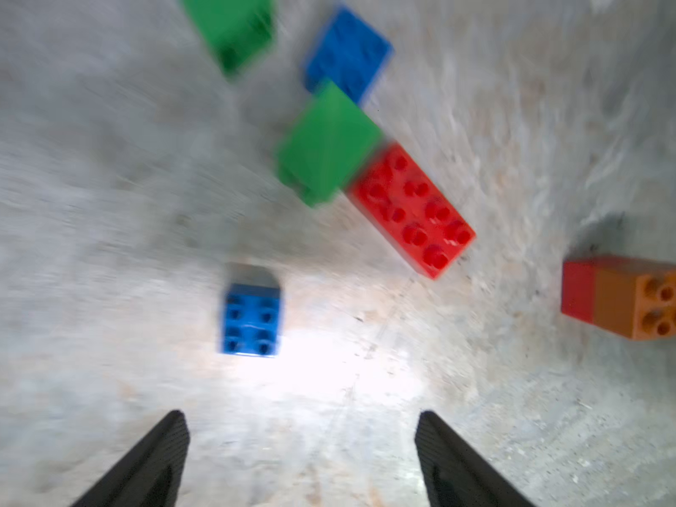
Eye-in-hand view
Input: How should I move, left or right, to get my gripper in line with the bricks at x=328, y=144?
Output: right
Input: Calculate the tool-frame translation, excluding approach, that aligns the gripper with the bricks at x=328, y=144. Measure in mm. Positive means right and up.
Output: (13, 73)
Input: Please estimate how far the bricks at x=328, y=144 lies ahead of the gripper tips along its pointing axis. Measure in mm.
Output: 73
